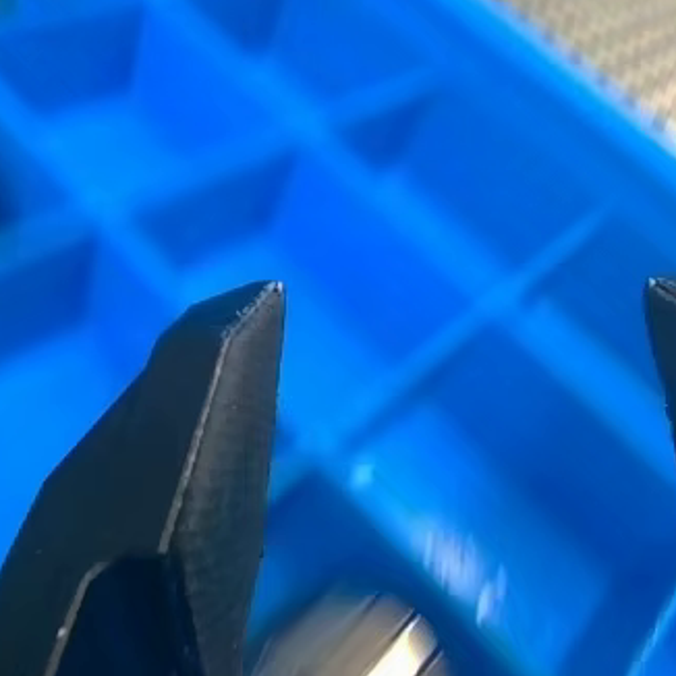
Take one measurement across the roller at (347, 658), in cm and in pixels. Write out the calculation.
Actual span: about 2.6 cm
Edge pixels: (260, 658), (446, 658)
Span in the image = 446 - 260 = 186 px
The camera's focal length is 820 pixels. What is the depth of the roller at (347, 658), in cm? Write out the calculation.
Distance from the camera = focal length * actual span / span in the image = 820 * 2.6 / 186 = 11.5 cm
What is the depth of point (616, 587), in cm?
15.4
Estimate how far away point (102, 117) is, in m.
0.198
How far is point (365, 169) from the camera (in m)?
0.205
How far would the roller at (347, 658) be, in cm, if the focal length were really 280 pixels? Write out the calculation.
Distance from the camera = focal length * actual span / span in the image = 280 * 2.6 / 186 = 3.9 cm
